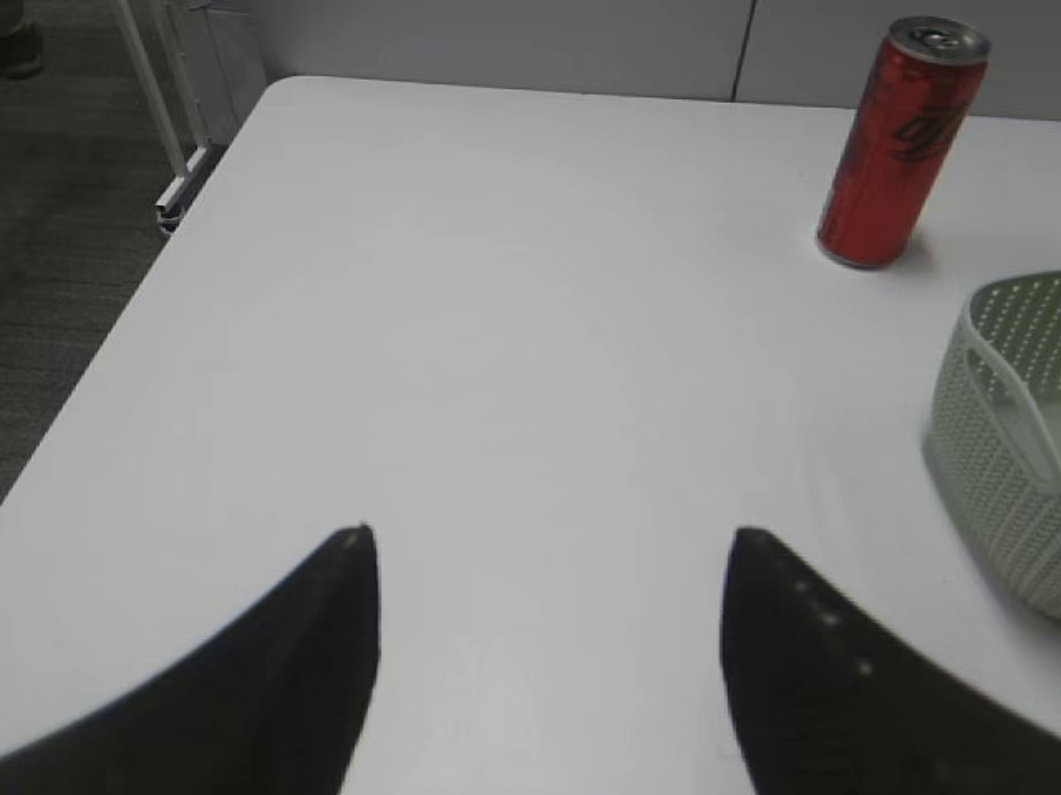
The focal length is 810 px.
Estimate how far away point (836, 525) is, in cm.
40.5
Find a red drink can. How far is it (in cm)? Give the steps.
Position in the image: (930, 65)
Edges: (854, 121), (942, 160)
Size in the image = √((942 - 854)² + (160 - 121)²) = 96 px
Physical size ≈ 5.4 cm
Distance = focal length · physical size / size in the image = 810 · 5.4 / 96 = 45.6 cm
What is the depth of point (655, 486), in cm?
41.9
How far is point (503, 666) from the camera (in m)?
0.355
